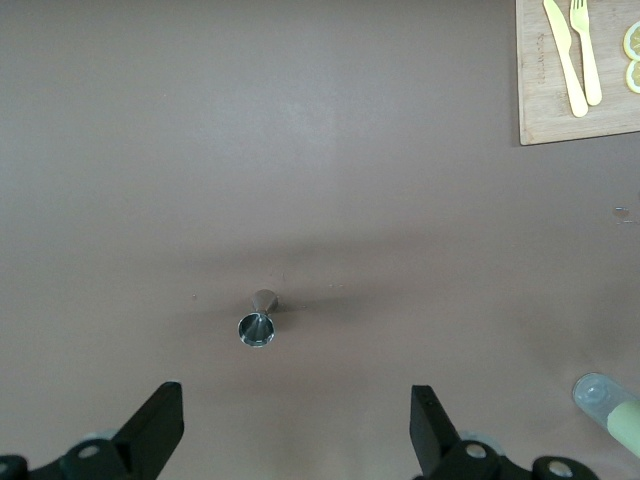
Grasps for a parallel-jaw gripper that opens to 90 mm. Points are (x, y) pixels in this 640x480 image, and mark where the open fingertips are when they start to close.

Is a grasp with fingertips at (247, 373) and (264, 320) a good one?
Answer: No

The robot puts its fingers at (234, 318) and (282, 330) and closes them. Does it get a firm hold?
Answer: Yes

